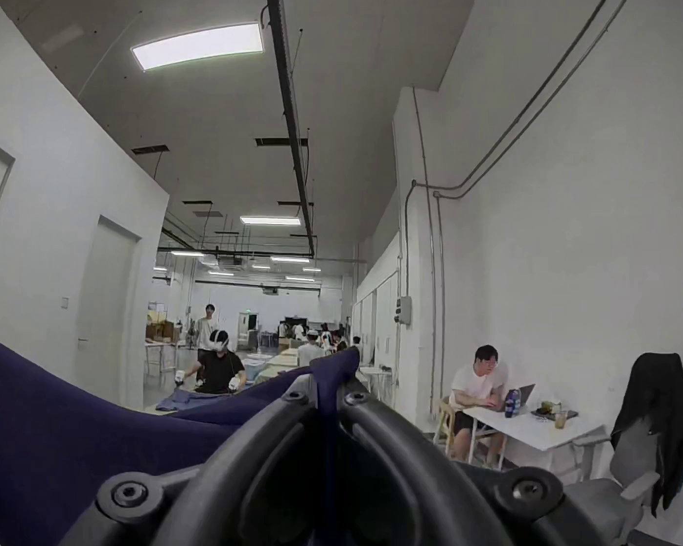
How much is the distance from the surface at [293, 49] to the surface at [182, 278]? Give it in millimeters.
~6367 millimeters
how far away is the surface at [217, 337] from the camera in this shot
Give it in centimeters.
~297.1 centimeters
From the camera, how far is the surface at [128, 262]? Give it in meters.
~2.758 meters
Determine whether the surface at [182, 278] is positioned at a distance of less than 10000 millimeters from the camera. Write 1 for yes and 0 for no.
1
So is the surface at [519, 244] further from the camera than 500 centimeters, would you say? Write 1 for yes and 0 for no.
0
